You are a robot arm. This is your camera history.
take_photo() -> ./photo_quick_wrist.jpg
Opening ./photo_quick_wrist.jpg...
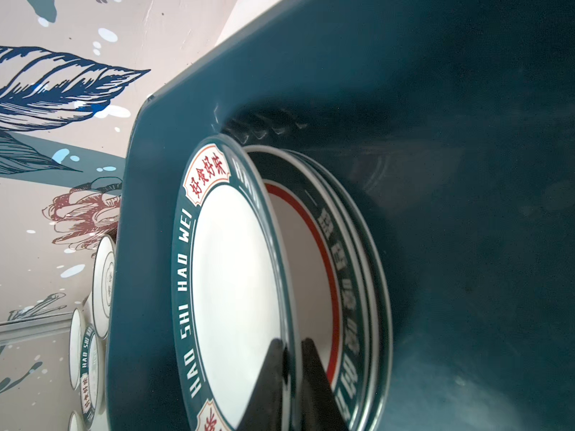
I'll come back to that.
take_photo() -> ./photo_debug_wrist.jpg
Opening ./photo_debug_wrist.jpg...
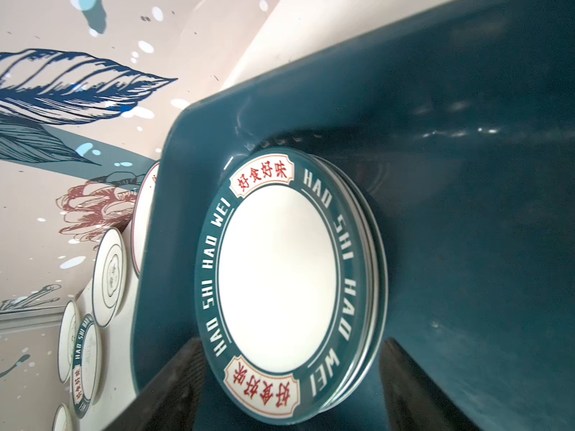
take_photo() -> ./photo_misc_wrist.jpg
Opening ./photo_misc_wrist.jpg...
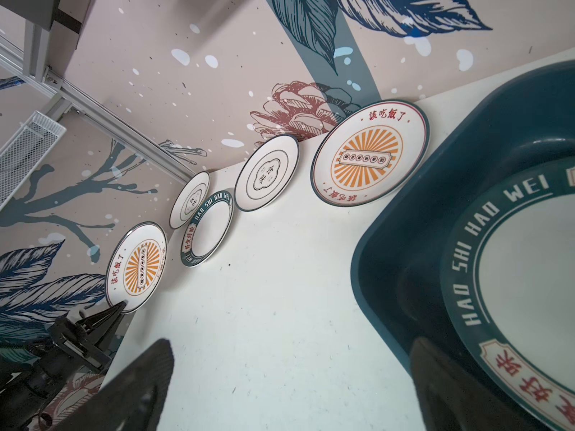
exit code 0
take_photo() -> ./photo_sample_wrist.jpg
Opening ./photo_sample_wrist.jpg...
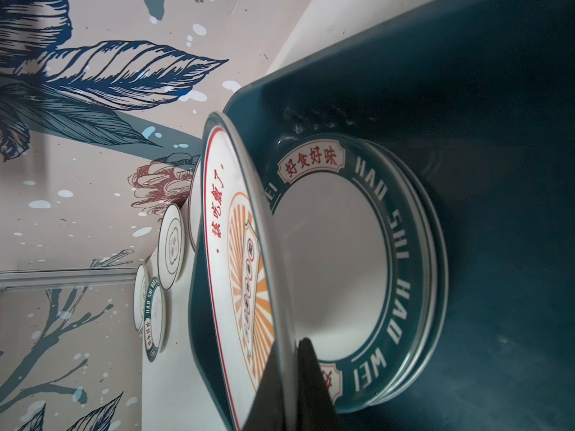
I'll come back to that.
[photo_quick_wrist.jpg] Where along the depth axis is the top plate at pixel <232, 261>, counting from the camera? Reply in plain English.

Approximately 16.3 cm.

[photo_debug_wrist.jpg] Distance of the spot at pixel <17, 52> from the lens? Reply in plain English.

Depth: 25.6 cm.

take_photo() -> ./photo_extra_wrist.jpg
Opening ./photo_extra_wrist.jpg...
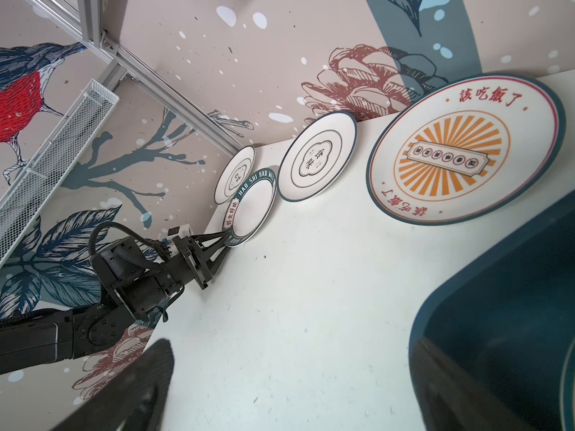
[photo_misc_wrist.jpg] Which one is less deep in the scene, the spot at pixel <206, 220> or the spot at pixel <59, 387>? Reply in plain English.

That would be the spot at pixel <59, 387>.

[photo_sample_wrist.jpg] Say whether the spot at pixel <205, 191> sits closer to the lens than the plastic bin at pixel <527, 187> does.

nope

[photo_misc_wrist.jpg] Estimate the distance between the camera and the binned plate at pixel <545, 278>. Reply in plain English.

Approximately 17.1 cm.

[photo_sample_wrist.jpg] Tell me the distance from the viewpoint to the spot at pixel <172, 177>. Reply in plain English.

Estimated at 49.6 cm.

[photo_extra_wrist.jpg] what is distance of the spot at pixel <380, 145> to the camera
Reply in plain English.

Maybe 32.9 cm.

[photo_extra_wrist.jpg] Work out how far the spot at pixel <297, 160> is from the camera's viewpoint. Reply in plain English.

The camera is 48.4 cm from the spot at pixel <297, 160>.

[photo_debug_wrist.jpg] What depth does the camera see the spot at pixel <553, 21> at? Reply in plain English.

I'd say 7.7 cm.

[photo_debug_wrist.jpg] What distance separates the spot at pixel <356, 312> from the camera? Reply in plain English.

About 12.8 cm.

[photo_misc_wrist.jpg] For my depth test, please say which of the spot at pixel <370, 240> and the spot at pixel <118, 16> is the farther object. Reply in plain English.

The spot at pixel <118, 16> is further away.

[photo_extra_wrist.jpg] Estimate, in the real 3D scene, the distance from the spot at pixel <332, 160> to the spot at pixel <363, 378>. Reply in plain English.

It's about 29.3 cm.

